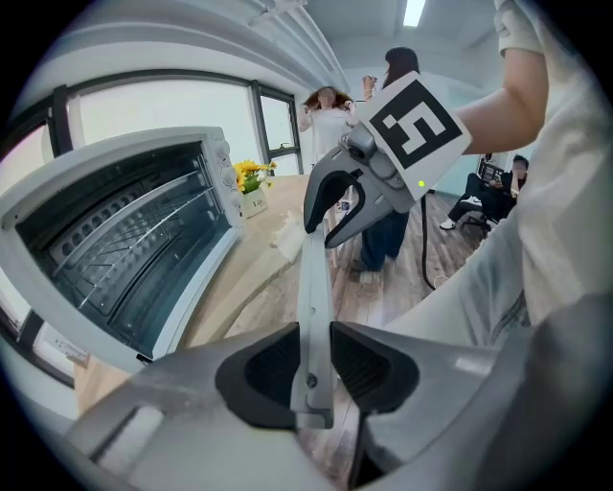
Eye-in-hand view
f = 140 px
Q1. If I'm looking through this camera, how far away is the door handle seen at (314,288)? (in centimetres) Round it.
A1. 14 cm.

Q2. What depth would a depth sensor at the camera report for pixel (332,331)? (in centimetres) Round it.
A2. 10 cm.

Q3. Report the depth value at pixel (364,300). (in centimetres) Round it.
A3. 97 cm.

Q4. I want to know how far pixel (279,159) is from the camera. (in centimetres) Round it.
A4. 180 cm.

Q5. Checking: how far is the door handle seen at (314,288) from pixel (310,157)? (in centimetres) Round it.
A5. 260 cm.

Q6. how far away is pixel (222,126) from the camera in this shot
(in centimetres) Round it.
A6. 98 cm.

